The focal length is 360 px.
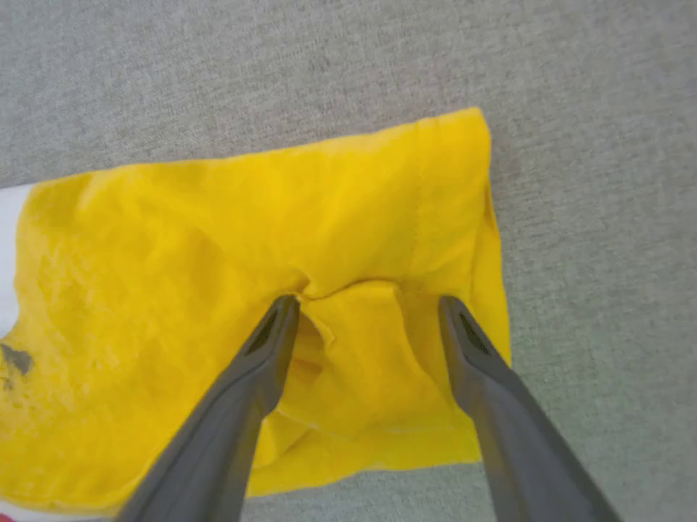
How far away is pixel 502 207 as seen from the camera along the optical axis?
10.0cm

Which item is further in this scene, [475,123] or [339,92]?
[339,92]

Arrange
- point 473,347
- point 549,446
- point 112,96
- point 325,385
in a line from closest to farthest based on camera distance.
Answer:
point 549,446, point 473,347, point 325,385, point 112,96

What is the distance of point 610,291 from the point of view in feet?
0.314

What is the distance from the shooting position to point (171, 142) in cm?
12.0

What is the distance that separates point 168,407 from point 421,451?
0.079 meters

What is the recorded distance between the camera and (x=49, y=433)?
12.1 cm

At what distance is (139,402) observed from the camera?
4.49 inches

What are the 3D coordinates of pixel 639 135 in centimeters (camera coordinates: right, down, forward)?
(8.1, -3.5, 9.3)

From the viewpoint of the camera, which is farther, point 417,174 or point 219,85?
point 219,85

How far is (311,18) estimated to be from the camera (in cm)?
11.2

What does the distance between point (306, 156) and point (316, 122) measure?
2.0cm

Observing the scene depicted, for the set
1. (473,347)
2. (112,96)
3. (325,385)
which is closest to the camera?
(473,347)

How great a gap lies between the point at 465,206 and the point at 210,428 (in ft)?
0.239

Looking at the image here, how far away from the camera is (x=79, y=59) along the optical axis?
12.9 centimetres

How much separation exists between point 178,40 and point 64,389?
121 mm

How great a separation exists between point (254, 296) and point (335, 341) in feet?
0.086

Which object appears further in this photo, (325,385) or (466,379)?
(325,385)

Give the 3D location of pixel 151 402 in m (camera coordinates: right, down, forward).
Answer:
(-0.061, 0.044, 0.114)

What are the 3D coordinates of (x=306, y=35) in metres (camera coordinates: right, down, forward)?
(-0.013, -0.071, 0.112)

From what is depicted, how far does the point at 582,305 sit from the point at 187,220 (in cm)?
11.3

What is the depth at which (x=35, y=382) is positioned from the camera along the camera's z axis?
4.69 inches

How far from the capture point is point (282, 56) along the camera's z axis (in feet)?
0.371
